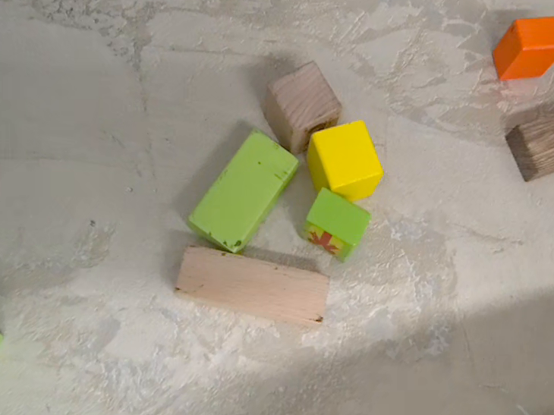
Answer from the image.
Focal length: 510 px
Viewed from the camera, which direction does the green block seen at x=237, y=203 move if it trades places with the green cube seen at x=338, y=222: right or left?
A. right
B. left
A.
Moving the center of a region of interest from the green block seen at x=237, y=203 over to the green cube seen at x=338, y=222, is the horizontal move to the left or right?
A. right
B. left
A.
